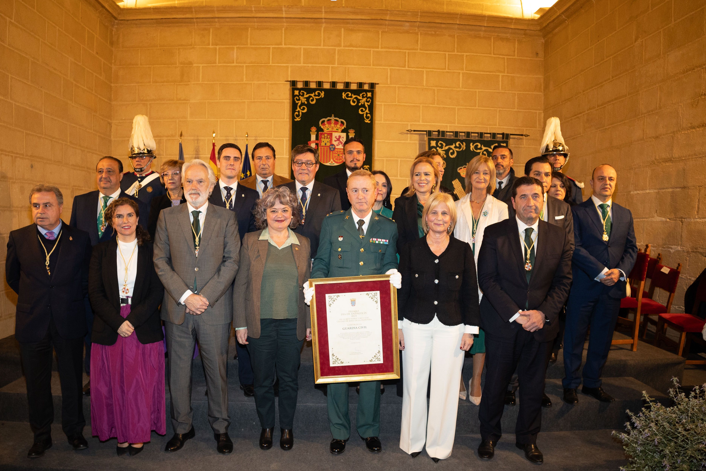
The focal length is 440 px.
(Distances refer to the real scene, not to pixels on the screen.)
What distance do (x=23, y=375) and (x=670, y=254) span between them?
21.7 feet

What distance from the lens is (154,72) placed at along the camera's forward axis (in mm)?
6958

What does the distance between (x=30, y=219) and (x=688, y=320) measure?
24.5ft

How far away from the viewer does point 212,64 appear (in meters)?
6.99

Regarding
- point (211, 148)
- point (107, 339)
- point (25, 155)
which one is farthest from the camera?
point (211, 148)

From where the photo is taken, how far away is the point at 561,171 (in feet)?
18.4

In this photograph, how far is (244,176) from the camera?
6187 millimetres

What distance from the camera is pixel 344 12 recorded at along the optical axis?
699cm

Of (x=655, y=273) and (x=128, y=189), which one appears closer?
(x=128, y=189)

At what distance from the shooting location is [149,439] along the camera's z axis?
2.73 m

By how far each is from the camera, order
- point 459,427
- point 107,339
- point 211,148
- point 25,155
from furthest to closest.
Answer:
point 211,148, point 25,155, point 459,427, point 107,339

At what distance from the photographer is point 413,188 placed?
3380 millimetres

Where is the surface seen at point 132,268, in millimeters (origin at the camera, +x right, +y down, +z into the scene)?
(-1433, 215, 2731)

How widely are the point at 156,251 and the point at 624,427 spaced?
12.1 feet

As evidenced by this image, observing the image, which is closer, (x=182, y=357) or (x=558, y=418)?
(x=182, y=357)

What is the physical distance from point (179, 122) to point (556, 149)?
18.3 ft

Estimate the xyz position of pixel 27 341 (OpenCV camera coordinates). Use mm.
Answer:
(-2043, 666, 2601)

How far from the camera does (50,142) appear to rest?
5437 millimetres

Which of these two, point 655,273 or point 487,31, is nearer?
point 655,273

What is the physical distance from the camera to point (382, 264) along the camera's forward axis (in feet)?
9.41

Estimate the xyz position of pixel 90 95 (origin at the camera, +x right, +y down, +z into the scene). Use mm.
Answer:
(-3972, -2112, 6331)

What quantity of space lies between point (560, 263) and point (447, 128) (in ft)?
16.0

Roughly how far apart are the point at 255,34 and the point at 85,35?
8.23 feet
